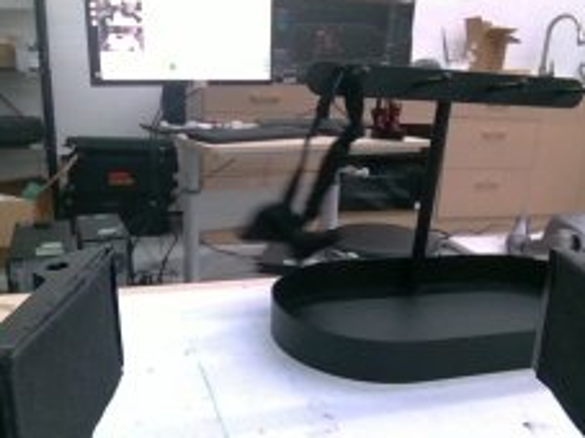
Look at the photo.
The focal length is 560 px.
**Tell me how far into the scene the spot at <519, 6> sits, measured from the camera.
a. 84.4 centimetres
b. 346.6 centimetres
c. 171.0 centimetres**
b. 346.6 centimetres

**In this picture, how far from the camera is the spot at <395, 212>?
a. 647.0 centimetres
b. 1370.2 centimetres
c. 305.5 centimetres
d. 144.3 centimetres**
c. 305.5 centimetres

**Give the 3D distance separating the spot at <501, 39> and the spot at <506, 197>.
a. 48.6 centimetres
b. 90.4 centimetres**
b. 90.4 centimetres

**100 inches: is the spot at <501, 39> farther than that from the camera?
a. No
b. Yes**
b. Yes

